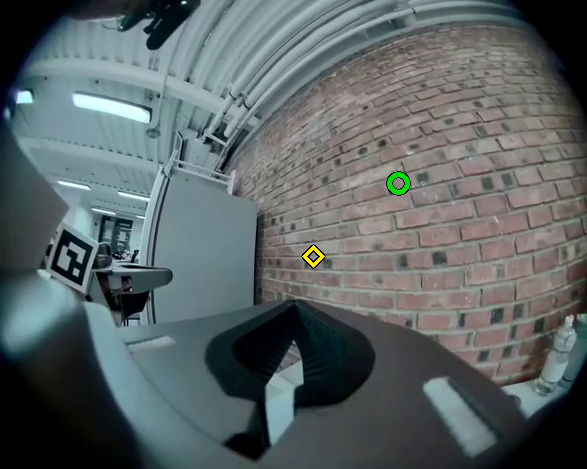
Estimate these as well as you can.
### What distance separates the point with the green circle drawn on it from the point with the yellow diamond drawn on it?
40.4 centimeters.

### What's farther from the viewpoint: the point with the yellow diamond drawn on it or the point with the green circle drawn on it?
The point with the yellow diamond drawn on it.

